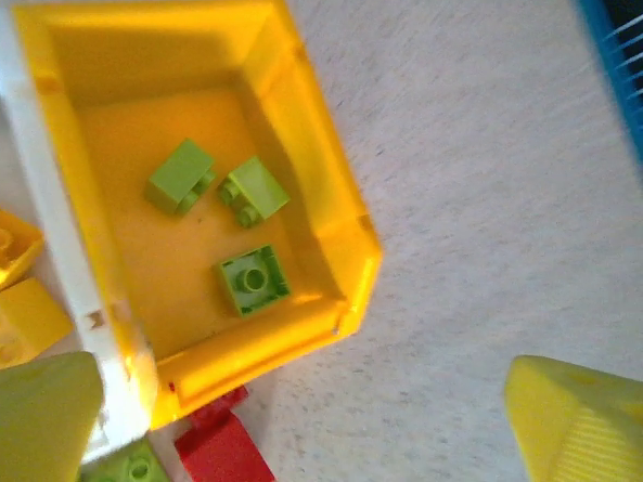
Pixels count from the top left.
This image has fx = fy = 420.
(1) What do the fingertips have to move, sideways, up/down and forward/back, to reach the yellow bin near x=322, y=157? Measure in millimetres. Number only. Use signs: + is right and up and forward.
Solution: [+9, +6, +134]
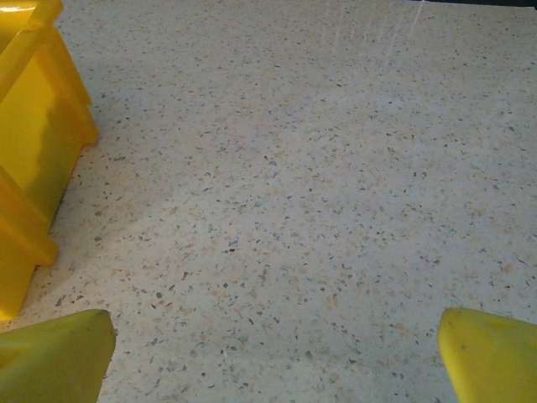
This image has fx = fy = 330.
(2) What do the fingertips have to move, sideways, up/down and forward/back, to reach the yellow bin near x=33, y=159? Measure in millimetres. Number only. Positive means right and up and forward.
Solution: [-120, +20, +87]
